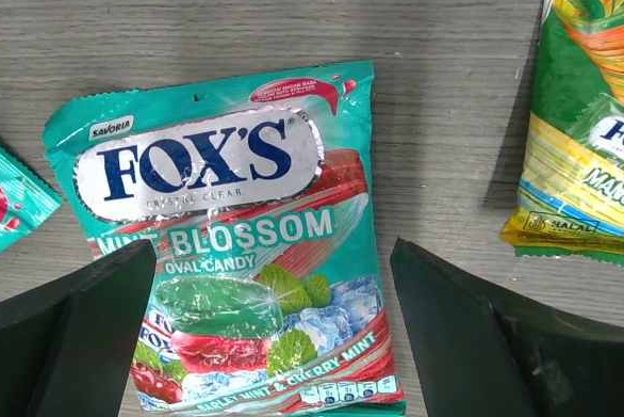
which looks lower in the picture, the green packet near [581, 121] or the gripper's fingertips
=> In the picture, the gripper's fingertips appear lower than the green packet near [581, 121].
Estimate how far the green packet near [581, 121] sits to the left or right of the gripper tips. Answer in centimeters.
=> Roughly 10.0 centimeters right.
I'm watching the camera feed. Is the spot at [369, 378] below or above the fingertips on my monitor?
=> In the photo, the spot at [369, 378] is below the fingertips.
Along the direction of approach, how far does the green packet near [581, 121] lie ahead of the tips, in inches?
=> The green packet near [581, 121] is 0.9 inches ahead.
